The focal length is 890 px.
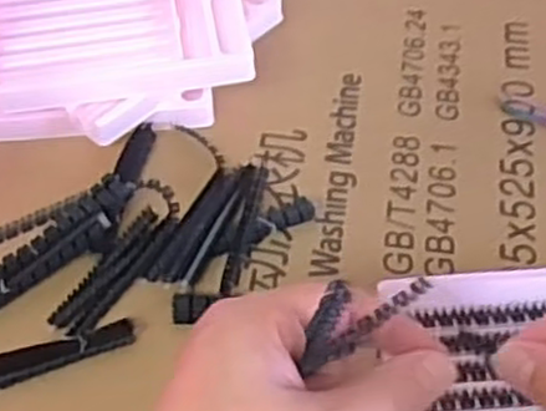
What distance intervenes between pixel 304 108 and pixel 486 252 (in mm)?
123

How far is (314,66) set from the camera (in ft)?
1.647

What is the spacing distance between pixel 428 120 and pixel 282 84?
80mm

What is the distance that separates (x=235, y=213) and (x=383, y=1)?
183 mm

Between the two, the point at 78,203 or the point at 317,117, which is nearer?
the point at 78,203

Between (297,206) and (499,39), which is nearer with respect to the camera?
(297,206)

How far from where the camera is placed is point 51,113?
1.477ft

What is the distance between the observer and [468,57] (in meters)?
0.506

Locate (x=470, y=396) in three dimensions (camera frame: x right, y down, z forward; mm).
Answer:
(81, 78, 378)

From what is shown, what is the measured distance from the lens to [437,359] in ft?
1.036

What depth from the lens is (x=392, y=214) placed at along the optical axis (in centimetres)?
44.3

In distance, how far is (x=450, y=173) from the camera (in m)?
0.458

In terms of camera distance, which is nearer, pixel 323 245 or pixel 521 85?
pixel 323 245

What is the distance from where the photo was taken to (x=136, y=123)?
455mm

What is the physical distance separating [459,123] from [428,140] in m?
0.020

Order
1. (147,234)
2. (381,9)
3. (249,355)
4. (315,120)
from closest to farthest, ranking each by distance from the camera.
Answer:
(249,355), (147,234), (315,120), (381,9)

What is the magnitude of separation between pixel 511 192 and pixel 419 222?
49 mm

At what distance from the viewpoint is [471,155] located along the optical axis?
46.5 centimetres

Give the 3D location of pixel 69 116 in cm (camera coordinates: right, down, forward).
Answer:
(-10.4, -4.6, 44.9)

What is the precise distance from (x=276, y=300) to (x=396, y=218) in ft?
0.464

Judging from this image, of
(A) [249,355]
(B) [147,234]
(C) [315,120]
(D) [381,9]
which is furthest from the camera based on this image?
(D) [381,9]

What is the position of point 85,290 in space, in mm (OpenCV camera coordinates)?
(-86, 39, 405)

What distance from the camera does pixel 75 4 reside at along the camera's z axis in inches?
18.80
